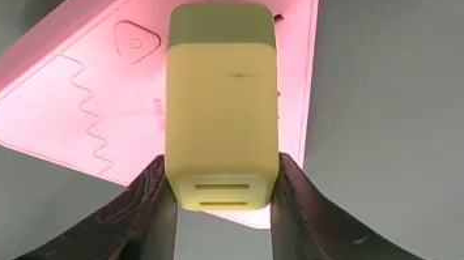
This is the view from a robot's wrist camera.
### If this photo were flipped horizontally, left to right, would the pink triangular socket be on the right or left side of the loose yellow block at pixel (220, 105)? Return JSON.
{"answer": "right"}

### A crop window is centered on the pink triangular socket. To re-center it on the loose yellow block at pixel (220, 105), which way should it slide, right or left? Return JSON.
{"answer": "right"}

